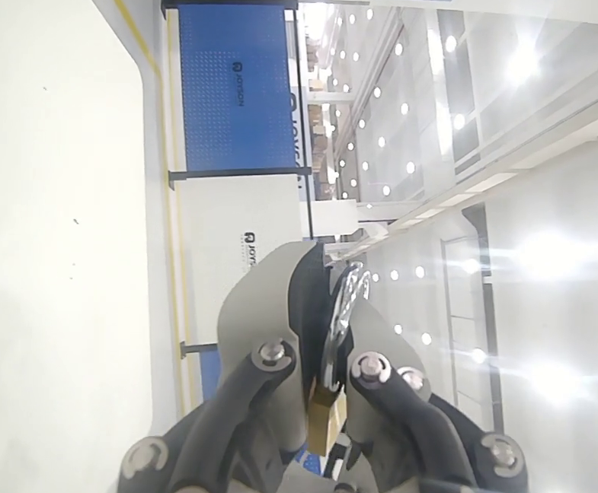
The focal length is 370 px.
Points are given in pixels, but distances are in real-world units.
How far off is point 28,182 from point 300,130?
10.222ft

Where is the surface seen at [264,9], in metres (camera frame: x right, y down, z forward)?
(-0.297, -2.067, 3.333)

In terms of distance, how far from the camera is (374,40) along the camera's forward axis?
16.583 feet

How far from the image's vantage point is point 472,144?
4.738 m

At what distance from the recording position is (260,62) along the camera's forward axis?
10.837 ft

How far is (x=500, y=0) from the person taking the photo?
323.0 cm

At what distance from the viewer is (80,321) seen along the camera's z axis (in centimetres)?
41.0

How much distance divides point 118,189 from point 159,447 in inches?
20.55

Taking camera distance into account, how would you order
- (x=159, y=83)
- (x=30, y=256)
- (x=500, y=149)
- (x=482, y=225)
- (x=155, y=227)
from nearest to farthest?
(x=30, y=256) → (x=155, y=227) → (x=159, y=83) → (x=500, y=149) → (x=482, y=225)

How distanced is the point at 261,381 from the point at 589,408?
16.371ft

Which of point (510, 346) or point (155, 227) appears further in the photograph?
point (510, 346)

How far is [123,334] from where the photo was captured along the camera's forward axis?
20.70 inches

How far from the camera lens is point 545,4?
10.623ft

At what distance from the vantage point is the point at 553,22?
147.62 inches

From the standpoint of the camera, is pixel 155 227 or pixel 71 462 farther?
pixel 155 227

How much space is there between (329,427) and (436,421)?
43mm

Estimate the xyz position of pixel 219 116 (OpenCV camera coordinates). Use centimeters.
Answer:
(-66.7, -109.7, 325.1)
